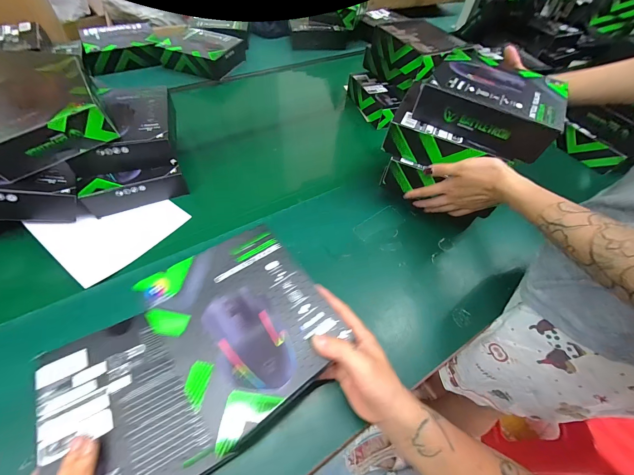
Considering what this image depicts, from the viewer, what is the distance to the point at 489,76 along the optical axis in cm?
40.2

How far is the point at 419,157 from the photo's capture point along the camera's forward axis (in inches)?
17.17

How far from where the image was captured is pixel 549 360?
34.1cm

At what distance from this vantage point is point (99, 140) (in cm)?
41.5

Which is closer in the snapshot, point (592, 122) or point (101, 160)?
point (101, 160)

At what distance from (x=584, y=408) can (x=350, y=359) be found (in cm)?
33.6

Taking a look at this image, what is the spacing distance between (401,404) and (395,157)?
0.354 m

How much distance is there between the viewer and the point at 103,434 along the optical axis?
266 millimetres

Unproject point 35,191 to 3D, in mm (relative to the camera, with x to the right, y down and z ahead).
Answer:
(-419, -69, 408)

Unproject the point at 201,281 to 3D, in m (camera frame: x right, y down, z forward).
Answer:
(-0.127, 0.048, 0.300)

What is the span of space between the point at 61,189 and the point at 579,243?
65.7 centimetres

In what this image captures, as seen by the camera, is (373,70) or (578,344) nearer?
(578,344)

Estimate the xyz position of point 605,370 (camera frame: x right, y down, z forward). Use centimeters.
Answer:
(31.6, 14.5, 30.0)

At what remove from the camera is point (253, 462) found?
303 millimetres

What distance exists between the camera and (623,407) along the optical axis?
31.6 centimetres

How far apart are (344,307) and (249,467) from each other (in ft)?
0.663

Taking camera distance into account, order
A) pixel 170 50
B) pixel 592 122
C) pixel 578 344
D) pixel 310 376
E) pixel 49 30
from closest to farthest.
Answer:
pixel 310 376
pixel 578 344
pixel 592 122
pixel 170 50
pixel 49 30

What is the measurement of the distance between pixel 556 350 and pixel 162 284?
46.2 centimetres

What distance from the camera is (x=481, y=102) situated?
0.366 m

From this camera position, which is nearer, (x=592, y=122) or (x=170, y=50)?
(x=592, y=122)

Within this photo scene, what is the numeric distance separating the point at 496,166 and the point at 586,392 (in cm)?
29.5

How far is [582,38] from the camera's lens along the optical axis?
991 millimetres

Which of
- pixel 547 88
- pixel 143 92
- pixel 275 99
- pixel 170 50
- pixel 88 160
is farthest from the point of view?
pixel 275 99
